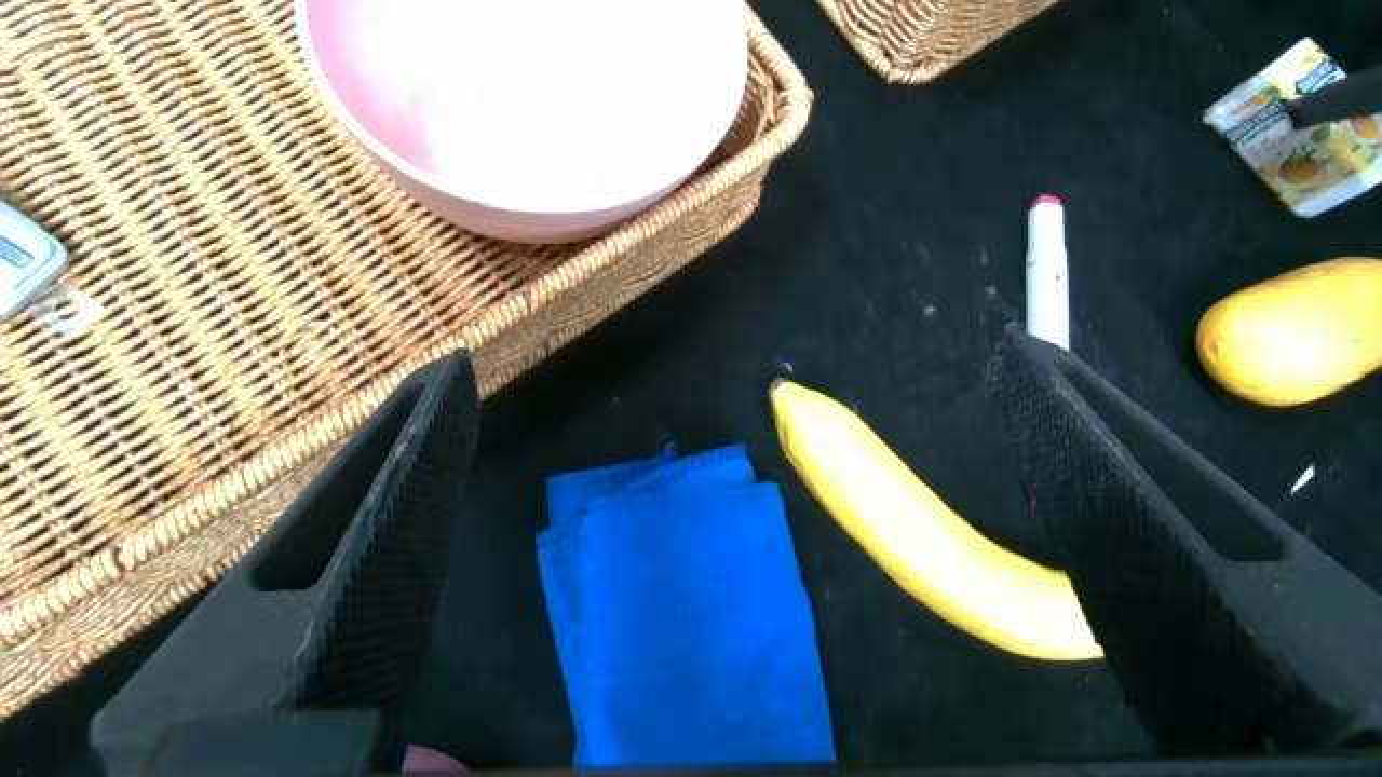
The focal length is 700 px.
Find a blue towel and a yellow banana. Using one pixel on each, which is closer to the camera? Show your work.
Blue towel: at (679, 607), depth ≈ 23.5 cm
Yellow banana: at (1005, 596), depth ≈ 26.6 cm
Compare the depths: 23.5 < 26.6
Closer to the camera: blue towel
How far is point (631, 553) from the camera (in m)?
0.233
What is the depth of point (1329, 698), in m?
0.061
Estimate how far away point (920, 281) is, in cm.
32.9
